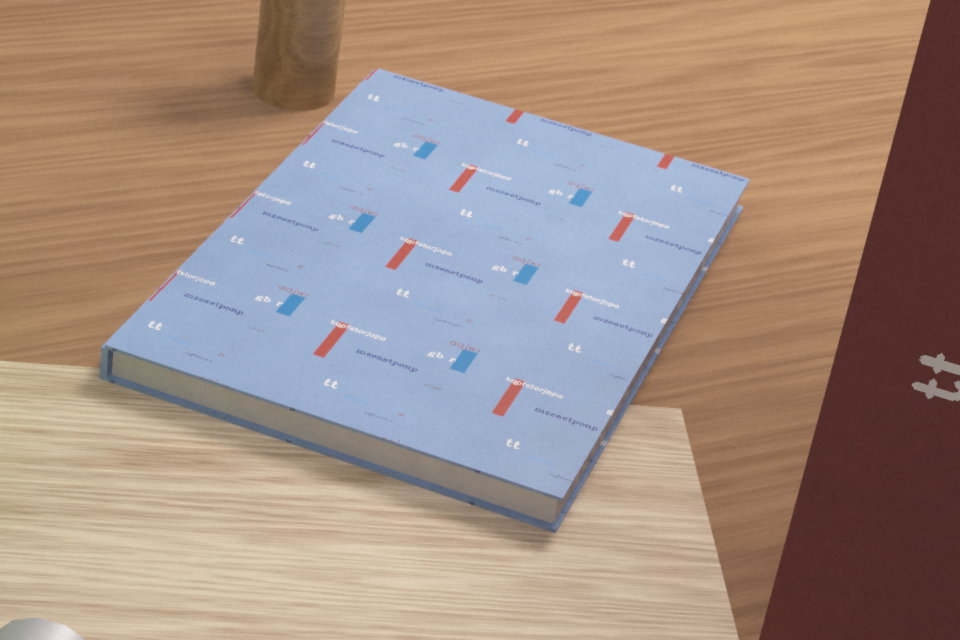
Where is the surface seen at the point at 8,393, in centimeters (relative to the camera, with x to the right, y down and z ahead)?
(-12.0, 1.9, 59.7)

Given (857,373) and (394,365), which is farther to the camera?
(394,365)

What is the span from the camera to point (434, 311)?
2.086ft

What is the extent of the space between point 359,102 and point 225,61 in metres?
0.060

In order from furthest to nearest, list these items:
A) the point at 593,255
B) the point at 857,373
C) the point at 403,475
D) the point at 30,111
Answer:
the point at 30,111
the point at 593,255
the point at 403,475
the point at 857,373

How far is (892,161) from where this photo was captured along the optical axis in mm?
443

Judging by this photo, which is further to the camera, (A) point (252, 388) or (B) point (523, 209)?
(B) point (523, 209)

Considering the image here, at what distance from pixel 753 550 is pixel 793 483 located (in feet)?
0.109

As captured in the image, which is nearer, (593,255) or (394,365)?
(394,365)

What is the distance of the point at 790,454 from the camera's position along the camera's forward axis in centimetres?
62.3

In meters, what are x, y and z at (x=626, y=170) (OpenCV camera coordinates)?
(0.045, -0.046, 0.717)

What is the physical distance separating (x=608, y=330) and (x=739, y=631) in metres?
0.112

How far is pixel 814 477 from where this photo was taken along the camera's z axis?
483mm

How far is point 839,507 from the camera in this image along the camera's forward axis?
48.4 centimetres

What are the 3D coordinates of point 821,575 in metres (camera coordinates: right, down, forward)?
(0.072, 0.054, 0.494)

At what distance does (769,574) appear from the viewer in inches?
22.77

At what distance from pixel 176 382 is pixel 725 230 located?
7.71 inches

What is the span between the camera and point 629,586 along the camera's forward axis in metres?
0.566

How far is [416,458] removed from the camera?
58.6 cm

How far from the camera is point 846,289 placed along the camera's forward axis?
69.9 centimetres

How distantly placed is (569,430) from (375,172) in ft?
0.434

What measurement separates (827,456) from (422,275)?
196 millimetres

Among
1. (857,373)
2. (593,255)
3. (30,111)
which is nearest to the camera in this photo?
(857,373)
